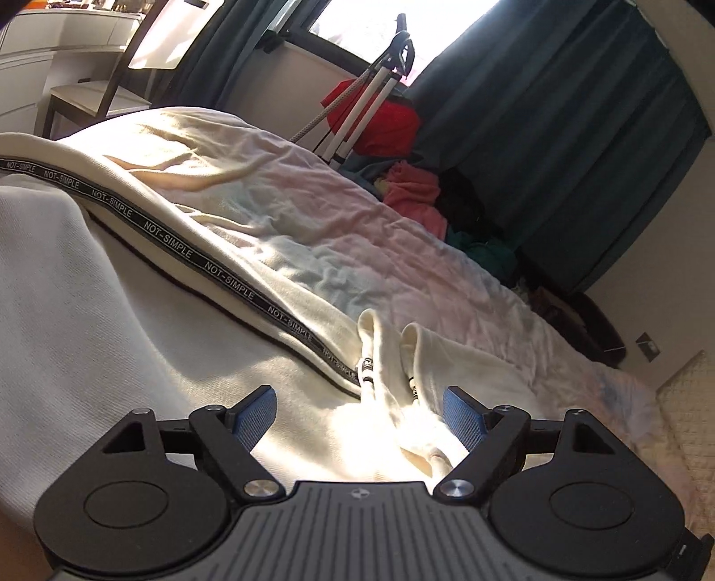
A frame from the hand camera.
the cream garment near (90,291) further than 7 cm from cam Yes.
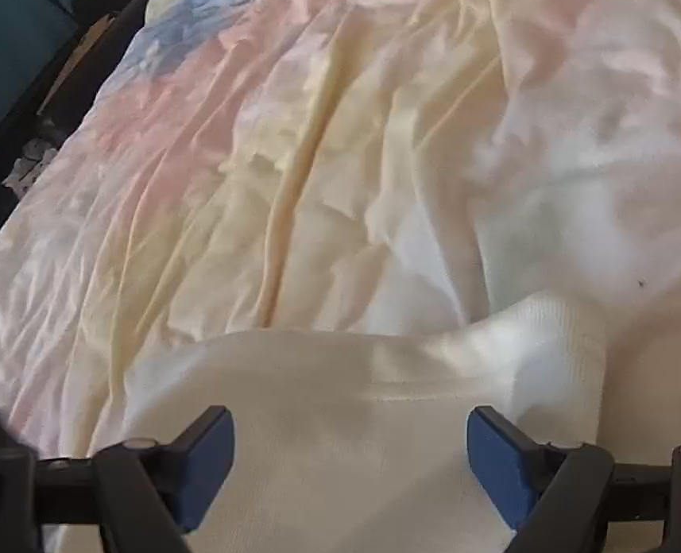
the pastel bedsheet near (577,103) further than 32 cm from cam No.
